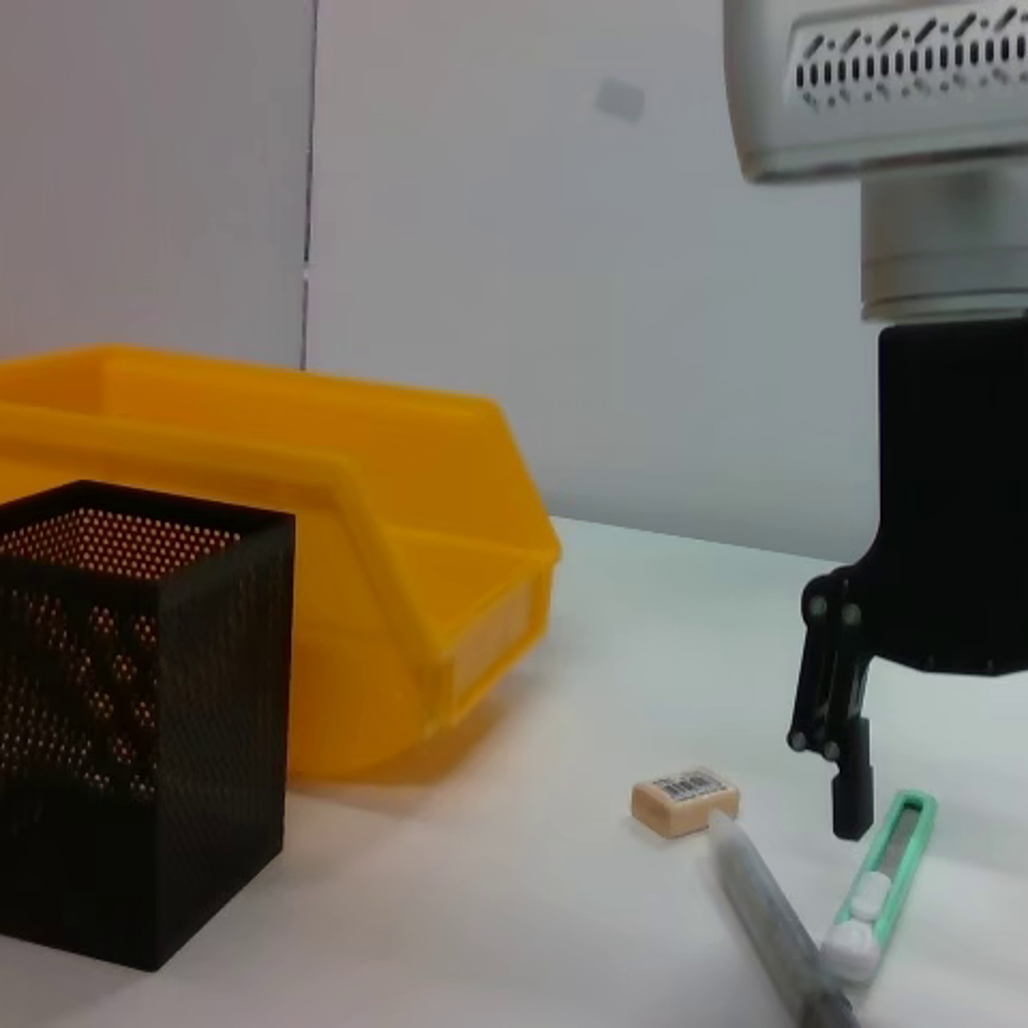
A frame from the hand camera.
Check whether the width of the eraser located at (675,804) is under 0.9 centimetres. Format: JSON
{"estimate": false}
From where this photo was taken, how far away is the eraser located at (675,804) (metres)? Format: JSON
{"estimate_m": 0.444}
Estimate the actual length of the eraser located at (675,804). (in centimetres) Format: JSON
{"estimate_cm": 3.7}
